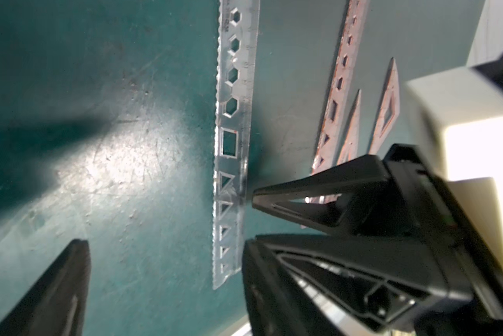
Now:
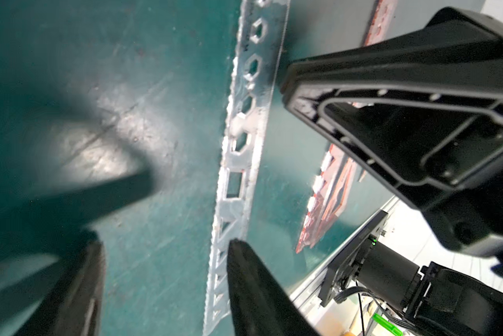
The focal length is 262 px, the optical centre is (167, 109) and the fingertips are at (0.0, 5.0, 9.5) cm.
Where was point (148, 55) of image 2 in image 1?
[153, 32]
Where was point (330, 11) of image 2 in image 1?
[301, 3]
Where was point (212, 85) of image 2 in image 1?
[203, 57]
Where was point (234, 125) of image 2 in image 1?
[224, 91]
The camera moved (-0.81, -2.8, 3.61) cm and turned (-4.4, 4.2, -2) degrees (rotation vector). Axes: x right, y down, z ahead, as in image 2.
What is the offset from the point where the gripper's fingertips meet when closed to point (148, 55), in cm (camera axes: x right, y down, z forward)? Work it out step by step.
In image 1: (153, 32)
Lens distortion: small, but non-square pixels can throw off triangulation
Depth by eye: about 8.4 cm
Right of the camera = (x - centre x) * depth / focal length = (148 - 167) * 8.4 / 262 = -0.6 cm
Down from the camera = (y - centre y) * depth / focal length = (55 - 109) * 8.4 / 262 = -1.7 cm
From the fingertips = (right, down, depth) - fingertips = (-0.6, -1.7, 8.4) - (0.0, 5.0, 9.5) = (-0.6, -6.7, -1.1) cm
If I closed now, would that point be between the fingertips? no
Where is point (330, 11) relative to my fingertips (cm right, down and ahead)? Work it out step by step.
In image 1: (301, 3)
Lens distortion: small
Corrected for the turn = (301, 3) rotated by (4.4, -4.2, 2) degrees = (285, -13)
Disparity in x = 285 - 330 = -45 px
Pixels from centre = 285 - 167 = 118 px
Depth = (focal length * move right - pixels from centre * move ahead) / disparity = (262 * (-0.81) - 118 * 3.61) / (-45) = (-212.22 - 425.98) / (-45) = -638.2 / (-45) = 14.2 cm
Right of the camera: about 8.8 cm
Down from the camera: about -5.0 cm
From the fingertips = (right, down, depth) - fingertips = (8.8, -5.0, 14.2) - (0.0, 5.0, 9.5) = (8.8, -10.0, 4.7) cm
If I closed now, would that point be between the fingertips? no
